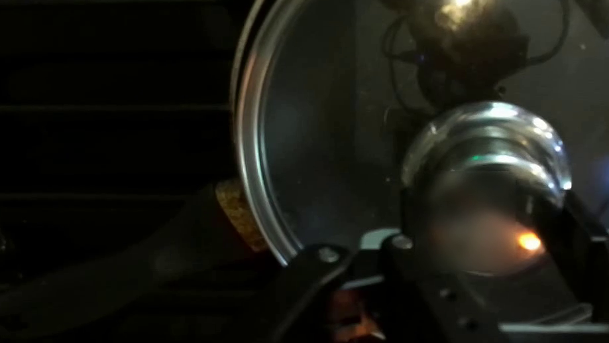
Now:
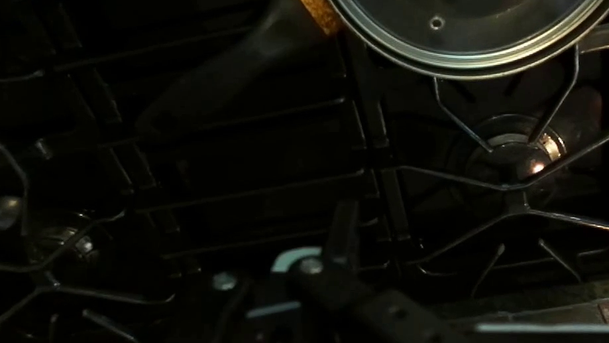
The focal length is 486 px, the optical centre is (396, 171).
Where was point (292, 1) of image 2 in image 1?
[211, 211]
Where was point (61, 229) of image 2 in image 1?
out of view
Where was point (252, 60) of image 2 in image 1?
[142, 271]
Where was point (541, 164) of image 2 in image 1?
out of view
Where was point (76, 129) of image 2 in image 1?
out of view
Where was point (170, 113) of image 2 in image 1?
[21, 312]
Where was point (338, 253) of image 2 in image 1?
on the gripper
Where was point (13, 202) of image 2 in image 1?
out of view
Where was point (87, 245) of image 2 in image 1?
out of view
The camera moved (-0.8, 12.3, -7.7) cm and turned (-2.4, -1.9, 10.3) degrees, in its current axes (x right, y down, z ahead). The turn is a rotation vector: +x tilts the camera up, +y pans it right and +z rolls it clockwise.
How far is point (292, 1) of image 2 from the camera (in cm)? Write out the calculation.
In image 1: (211, 211)
Lens distortion: small
With the camera's turn undone = (211, 211) rotated by (2.4, 1.9, -10.3) degrees = (238, 221)
Parallax in y = 221 - 1 = 220 px
Pixels from centre = 221 - 171 = 50 px
Depth = (focal length · move down - pixels from centre · move ahead) / parallax = (486 · 12.3 - 50 · (-7.7)) / 220 = (5977.8 - (-385)) / 220 = 6362.8 / 220 = 28.9 cm
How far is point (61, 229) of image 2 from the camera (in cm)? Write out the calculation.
In image 1: out of view, so can't triangulate
Depth ≈ 47.9 cm
